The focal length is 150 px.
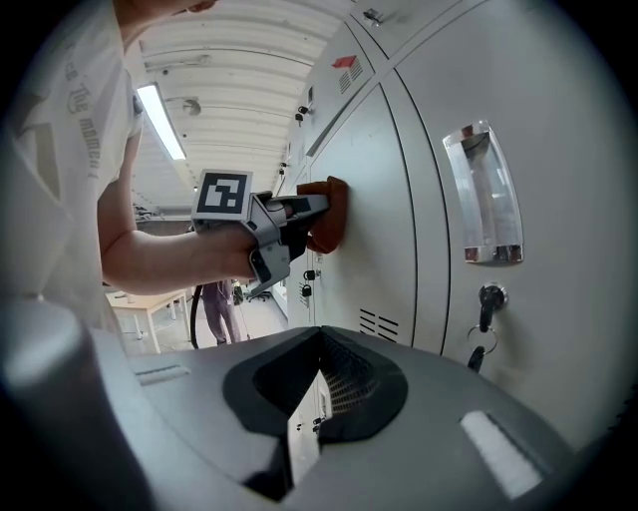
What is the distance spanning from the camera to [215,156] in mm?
1892

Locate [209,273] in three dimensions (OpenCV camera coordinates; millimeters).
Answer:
(-138, 24, 161)

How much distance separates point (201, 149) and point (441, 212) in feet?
9.531

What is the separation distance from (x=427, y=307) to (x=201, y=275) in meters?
0.246

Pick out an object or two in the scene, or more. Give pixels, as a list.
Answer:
- clear handle (483, 196)
- key (485, 298)

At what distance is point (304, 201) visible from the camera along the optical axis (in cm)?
20.7

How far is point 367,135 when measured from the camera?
170 mm

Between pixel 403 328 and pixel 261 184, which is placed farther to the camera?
pixel 261 184

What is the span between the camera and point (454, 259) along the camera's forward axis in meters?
0.093

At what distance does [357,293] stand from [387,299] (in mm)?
54

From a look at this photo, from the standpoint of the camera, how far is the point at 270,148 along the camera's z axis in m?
1.991

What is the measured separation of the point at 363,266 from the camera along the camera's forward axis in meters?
0.194

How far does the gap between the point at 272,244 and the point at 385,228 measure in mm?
137

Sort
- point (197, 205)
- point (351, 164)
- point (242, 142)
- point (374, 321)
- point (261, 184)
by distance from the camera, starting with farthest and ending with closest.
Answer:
point (261, 184) > point (242, 142) > point (351, 164) > point (374, 321) > point (197, 205)

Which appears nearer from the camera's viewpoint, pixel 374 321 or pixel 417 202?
pixel 417 202

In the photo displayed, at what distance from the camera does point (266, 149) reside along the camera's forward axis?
1997 millimetres

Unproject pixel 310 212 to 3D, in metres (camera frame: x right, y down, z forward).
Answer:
(-0.015, -0.062, 0.213)

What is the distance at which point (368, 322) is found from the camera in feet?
0.601
